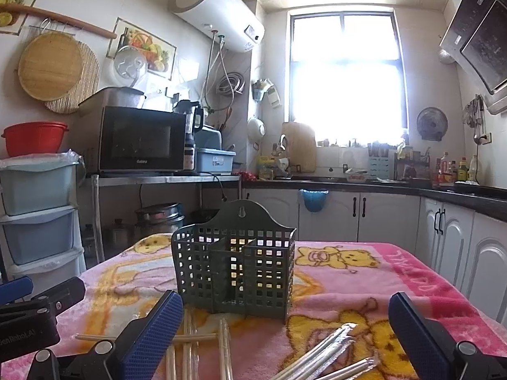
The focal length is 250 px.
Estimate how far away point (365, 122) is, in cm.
209.3
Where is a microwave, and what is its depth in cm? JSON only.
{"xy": [115, 140], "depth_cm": 76.2}
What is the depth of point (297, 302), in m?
0.387
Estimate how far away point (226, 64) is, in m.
1.905
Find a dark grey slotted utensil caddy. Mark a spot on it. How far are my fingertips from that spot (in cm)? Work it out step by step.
Where the fingertips would meet: pixel (288, 294), depth ≈ 12.9 cm
Dark grey slotted utensil caddy: pixel (234, 261), depth ≈ 34.2 cm
Ahead = object depth - fingertip depth = 34.2 - 12.9 = 21.3 cm
Right of the fingertips ≈ -7.2 cm
Down from the fingertips ≈ 1.4 cm
Distance = √(ahead² + right² + down²) = √(21.3² + (-7.2)² + 1.4²) = 22.5 cm
